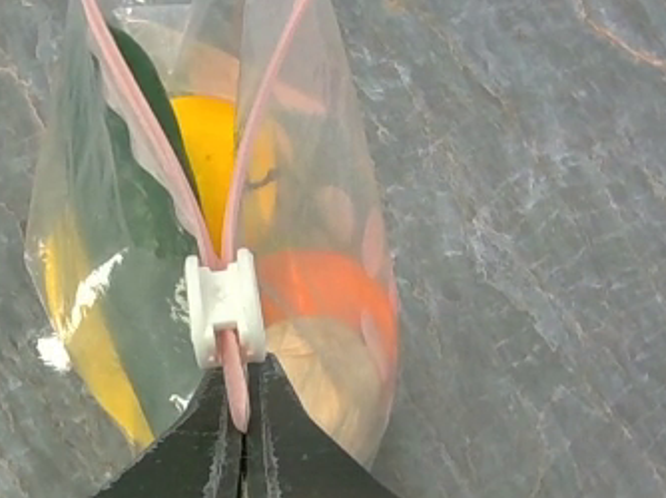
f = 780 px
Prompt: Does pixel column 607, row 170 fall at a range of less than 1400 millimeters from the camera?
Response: Yes

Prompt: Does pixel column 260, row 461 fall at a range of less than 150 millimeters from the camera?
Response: Yes

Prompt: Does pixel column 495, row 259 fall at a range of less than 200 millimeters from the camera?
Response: No

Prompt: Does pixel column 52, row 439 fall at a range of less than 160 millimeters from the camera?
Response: No

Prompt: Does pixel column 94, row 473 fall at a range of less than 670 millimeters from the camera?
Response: Yes

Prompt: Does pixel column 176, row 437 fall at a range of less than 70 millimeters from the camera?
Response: No

